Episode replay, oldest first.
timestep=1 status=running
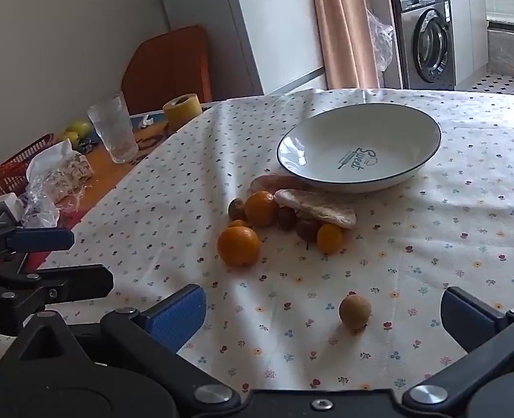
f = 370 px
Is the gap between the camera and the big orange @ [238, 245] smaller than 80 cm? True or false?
true
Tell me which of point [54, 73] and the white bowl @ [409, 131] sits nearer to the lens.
white bowl @ [409, 131]
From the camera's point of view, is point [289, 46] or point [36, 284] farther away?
point [289, 46]
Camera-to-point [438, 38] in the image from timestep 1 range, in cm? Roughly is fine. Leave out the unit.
175
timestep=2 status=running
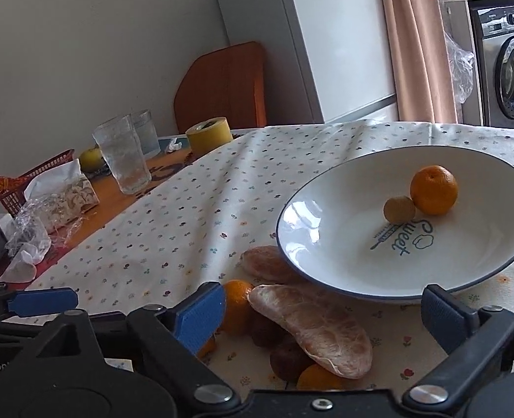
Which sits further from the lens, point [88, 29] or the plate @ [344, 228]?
point [88, 29]
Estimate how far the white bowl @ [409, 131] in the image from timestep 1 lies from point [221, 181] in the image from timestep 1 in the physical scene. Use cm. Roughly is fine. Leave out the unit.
26
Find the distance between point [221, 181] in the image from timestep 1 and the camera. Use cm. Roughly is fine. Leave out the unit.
50
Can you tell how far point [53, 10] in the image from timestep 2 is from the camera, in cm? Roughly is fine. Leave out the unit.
107
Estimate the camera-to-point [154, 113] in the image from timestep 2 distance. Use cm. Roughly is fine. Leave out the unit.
140
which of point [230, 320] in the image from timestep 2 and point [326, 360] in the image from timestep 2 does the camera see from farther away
point [230, 320] in the image from timestep 2
